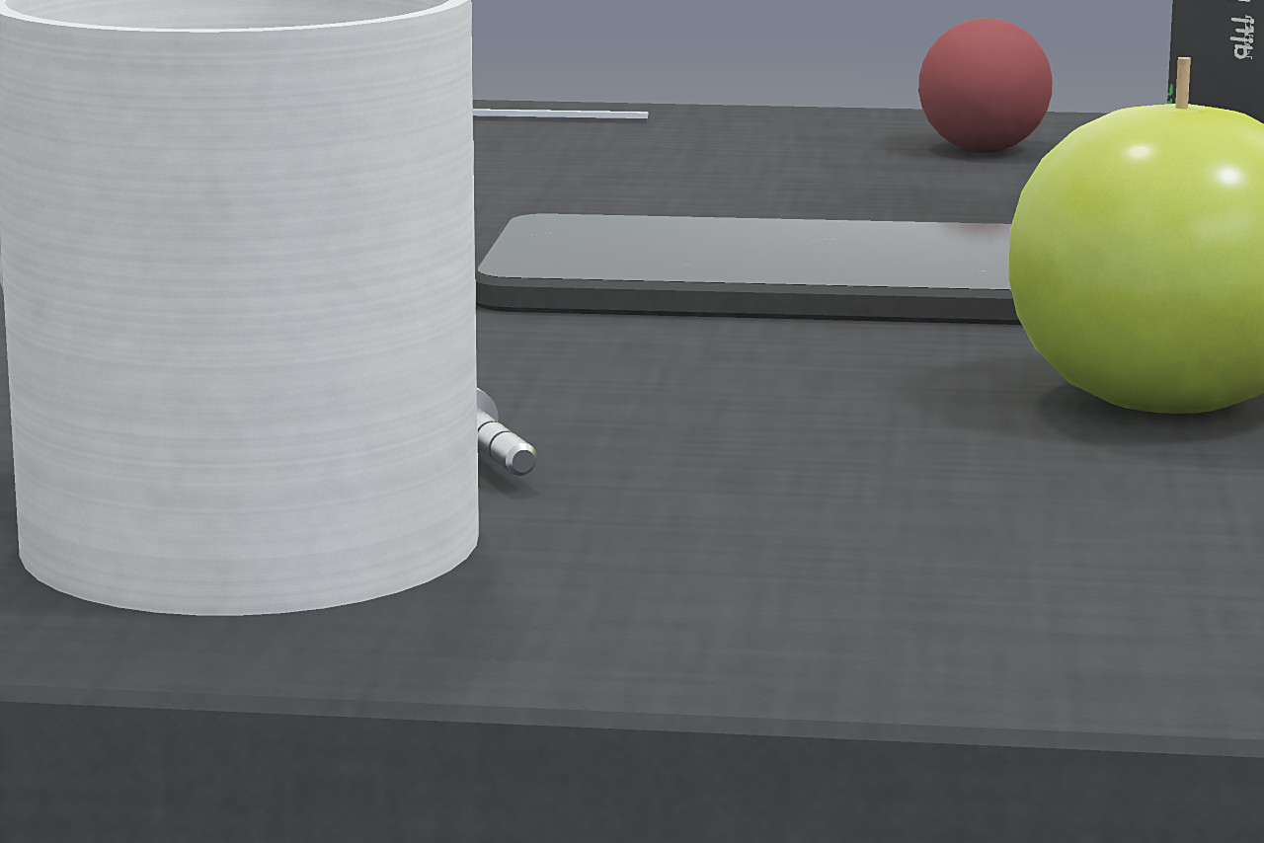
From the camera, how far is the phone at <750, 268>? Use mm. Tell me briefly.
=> Looks like 693 mm.
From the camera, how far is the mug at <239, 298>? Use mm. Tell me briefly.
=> Looks like 470 mm.
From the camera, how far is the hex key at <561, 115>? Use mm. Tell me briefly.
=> Looks like 926 mm.
